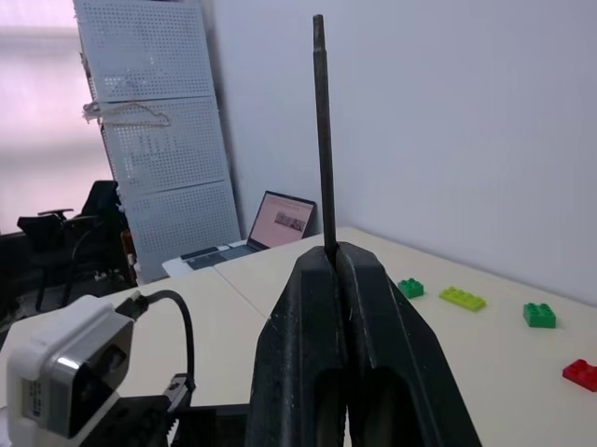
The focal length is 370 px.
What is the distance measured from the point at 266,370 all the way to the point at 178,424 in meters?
0.175

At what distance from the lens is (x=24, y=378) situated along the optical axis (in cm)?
14.9

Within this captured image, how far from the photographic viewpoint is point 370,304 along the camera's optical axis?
68mm

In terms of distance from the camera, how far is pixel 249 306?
64.7 centimetres

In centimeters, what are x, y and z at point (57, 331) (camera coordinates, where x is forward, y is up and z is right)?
(16.4, -4.8, -10.8)

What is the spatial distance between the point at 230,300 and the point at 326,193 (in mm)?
617

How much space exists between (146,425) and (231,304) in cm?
48.1

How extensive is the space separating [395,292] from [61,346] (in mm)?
154

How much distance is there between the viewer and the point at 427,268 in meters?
0.707

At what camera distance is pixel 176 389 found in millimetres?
232

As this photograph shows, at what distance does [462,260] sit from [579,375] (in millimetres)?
334

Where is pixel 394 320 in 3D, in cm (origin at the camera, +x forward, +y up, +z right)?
(6.6, -1.7, 1.8)

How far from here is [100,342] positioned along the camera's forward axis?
16.7cm

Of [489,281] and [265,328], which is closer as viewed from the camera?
[265,328]

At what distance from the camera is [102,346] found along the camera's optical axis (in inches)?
6.57

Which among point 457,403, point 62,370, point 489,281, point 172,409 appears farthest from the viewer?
point 489,281

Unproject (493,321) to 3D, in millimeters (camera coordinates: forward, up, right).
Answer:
(517, -138, 281)

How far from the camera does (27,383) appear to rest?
0.489ft

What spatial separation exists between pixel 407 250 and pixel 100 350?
72.0 cm

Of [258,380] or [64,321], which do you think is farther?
[64,321]

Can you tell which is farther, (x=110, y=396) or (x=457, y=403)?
(x=110, y=396)

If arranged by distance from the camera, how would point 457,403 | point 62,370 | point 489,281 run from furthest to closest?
point 489,281, point 62,370, point 457,403

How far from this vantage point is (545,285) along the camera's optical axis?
1.914ft
